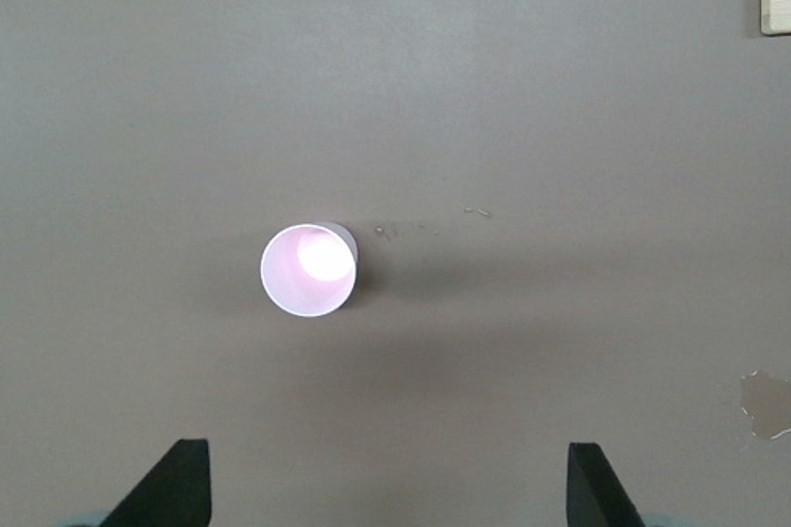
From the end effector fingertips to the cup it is 0.410 m.
